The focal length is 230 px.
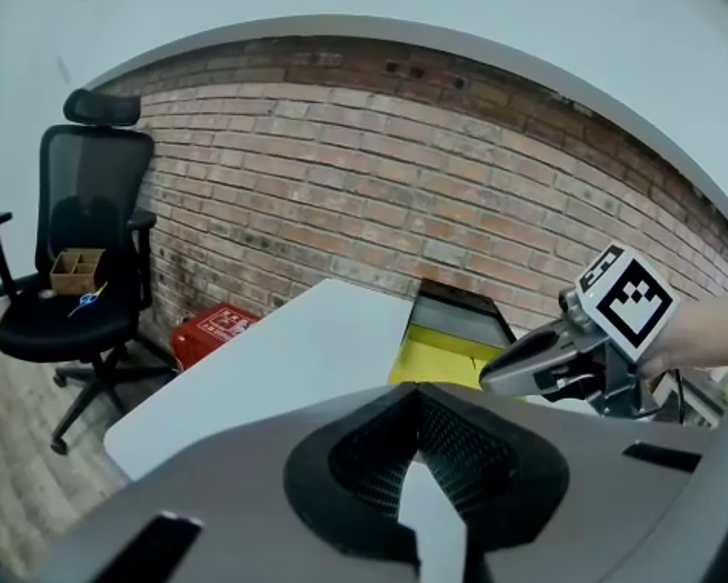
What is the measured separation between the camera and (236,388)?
268 mm

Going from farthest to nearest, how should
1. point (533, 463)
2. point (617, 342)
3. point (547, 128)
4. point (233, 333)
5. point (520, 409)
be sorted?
1. point (233, 333)
2. point (547, 128)
3. point (617, 342)
4. point (520, 409)
5. point (533, 463)

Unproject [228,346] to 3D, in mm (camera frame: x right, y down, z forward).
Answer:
(-198, 81, 327)

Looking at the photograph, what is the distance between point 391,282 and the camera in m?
0.65

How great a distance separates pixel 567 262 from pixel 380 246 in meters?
0.55

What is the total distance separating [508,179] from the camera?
0.49m

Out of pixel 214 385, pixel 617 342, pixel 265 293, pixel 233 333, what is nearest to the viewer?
pixel 617 342

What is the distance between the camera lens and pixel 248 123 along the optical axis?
0.63 meters

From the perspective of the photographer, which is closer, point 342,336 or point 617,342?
point 617,342

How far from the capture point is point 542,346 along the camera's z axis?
200 mm

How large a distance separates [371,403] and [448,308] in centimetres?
43.9

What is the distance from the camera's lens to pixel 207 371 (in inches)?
10.81

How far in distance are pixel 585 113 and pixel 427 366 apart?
2.663 feet

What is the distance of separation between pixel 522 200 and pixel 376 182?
0.40 meters

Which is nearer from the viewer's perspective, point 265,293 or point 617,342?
point 617,342

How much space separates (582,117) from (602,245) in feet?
1.28

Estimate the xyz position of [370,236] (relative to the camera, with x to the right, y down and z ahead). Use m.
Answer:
(0.015, -0.152, 0.632)

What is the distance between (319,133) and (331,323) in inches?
20.80

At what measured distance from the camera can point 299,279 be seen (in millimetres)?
728

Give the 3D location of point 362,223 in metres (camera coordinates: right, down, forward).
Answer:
(-0.008, -0.186, 0.628)

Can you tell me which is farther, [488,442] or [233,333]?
[233,333]

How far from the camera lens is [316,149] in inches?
23.66

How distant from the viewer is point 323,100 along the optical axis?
553 millimetres
